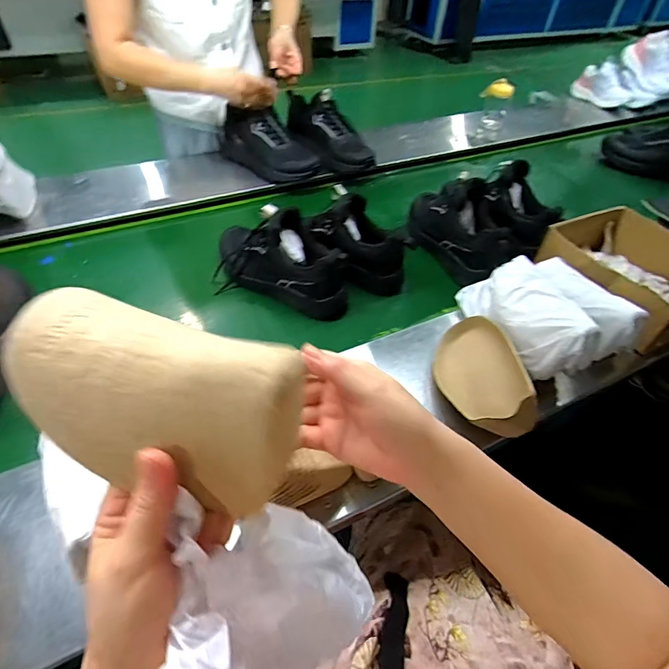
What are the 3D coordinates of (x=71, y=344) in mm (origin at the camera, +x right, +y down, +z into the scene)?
(-143, 6, 221)

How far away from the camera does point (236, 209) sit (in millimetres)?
1010

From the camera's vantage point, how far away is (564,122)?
1581 mm

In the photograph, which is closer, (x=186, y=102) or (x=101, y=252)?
(x=101, y=252)

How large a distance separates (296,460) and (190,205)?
80.8 centimetres

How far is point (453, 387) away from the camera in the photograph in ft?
2.032

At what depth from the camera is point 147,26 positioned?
2.876 ft

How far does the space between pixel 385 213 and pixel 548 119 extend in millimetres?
1111

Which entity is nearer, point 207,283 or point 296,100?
point 207,283

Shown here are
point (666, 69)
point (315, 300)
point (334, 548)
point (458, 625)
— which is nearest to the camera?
point (334, 548)

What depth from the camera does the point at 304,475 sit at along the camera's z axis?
17.19 inches

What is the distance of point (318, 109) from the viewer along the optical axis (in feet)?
3.369

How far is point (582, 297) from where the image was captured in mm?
611

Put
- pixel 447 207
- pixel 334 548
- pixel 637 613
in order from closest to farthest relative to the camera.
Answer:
1. pixel 637 613
2. pixel 334 548
3. pixel 447 207

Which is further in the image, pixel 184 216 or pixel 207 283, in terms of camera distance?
pixel 184 216

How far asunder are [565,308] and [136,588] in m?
0.570

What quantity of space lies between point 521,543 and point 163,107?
1.185 metres

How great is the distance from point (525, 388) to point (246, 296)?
0.515 meters

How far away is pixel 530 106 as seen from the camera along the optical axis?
172.8 cm

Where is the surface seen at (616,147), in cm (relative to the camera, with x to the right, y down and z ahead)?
(87.4, -57.9, 125.4)

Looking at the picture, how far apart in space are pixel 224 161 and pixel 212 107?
0.463 ft

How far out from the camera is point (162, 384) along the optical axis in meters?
0.216

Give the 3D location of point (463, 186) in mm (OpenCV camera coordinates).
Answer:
(246, -282, 771)
